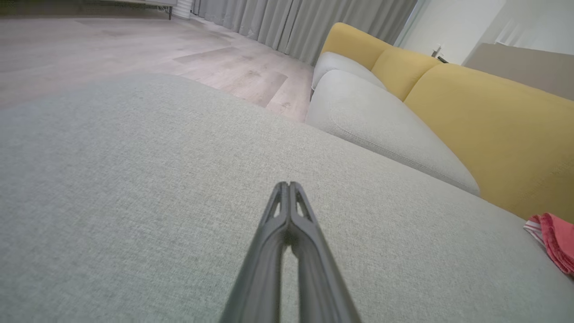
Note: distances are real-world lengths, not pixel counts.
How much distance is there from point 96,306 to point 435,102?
57.48 inches

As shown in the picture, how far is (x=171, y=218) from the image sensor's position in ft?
0.524

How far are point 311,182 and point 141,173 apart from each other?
170mm

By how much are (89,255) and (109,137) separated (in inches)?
4.74

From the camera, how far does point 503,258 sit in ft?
0.933

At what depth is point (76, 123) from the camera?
19.9 cm

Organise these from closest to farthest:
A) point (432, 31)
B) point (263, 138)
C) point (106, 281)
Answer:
point (106, 281), point (263, 138), point (432, 31)

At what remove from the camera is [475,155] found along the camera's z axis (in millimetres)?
802

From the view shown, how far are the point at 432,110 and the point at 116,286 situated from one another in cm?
141.6

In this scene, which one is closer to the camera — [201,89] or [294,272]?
[294,272]

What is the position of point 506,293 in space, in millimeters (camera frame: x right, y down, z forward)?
(245, 137, 230)

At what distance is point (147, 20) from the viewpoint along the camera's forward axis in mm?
1952

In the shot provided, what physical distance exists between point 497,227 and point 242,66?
2.005 metres

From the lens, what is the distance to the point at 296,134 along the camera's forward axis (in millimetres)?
357

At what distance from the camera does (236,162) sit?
0.779 ft

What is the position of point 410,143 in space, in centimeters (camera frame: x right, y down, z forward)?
(37.3, -8.2, 65.6)

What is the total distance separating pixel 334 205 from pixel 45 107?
307 millimetres

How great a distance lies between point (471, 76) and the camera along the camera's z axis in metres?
1.018

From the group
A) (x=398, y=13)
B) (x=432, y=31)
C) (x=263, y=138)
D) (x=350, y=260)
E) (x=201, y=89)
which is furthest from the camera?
(x=398, y=13)

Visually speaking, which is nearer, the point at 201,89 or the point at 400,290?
the point at 400,290

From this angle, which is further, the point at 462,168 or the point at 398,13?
the point at 398,13

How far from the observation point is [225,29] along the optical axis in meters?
2.968

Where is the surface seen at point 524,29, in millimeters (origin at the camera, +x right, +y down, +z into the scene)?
(1529, -911, 1299)
